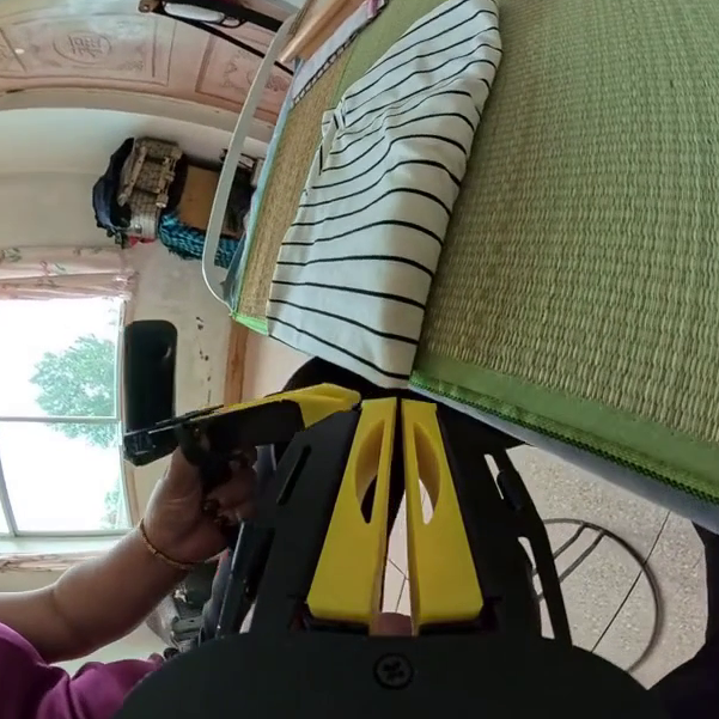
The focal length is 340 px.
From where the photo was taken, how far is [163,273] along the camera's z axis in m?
2.73

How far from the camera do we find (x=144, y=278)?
265.3 centimetres

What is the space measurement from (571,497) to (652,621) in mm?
377

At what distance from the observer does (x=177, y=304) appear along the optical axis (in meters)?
2.83

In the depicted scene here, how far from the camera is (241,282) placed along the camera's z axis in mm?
823

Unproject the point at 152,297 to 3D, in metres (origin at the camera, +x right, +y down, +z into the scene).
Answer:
(-1.833, -0.596, 2.715)

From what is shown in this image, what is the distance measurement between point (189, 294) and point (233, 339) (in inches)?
22.79

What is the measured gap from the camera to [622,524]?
1.758ft

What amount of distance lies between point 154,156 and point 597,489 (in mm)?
2798

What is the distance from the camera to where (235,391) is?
311.1 cm

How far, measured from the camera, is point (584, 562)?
590 mm

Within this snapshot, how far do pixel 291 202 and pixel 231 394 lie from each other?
9.163 ft

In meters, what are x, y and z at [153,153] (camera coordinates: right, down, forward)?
(-1.368, -1.388, 1.816)

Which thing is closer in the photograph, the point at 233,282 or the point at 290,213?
the point at 290,213

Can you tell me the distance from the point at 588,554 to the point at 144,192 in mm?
2795

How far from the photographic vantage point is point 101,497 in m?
2.80

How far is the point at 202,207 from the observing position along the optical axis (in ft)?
7.29

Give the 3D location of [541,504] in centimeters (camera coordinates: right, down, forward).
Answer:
(45.8, 35.6, 71.6)

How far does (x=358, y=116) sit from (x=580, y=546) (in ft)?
3.11
